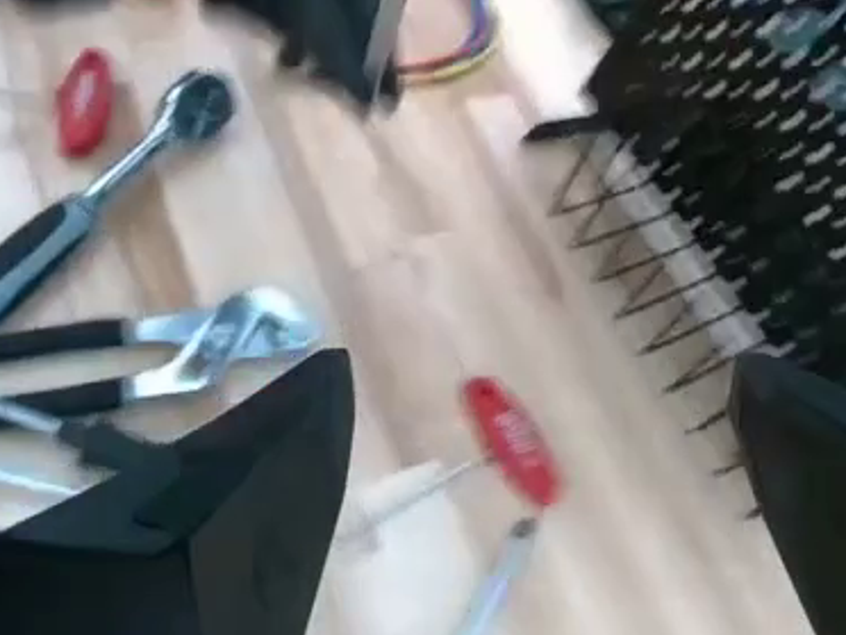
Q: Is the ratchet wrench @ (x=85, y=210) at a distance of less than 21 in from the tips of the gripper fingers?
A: Yes.
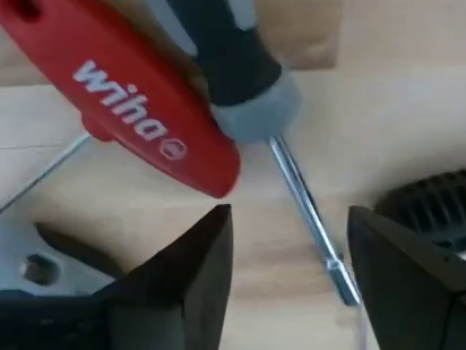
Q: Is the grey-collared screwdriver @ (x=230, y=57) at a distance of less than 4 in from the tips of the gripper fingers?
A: Yes.
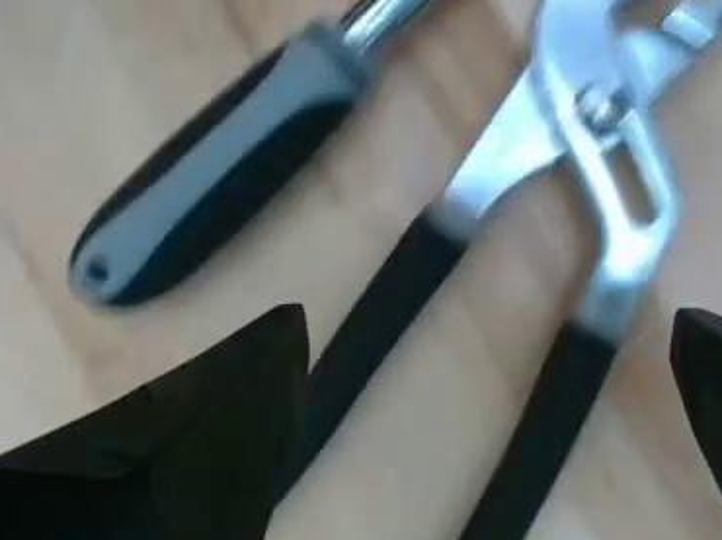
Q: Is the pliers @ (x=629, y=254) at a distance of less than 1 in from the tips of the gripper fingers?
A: No.
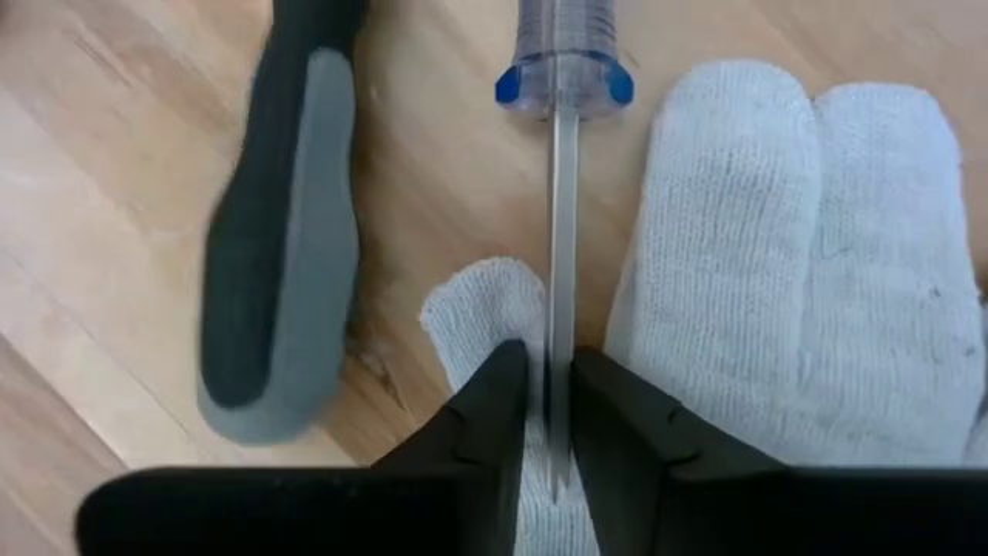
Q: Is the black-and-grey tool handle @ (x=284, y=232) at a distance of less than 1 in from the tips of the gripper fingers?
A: No.
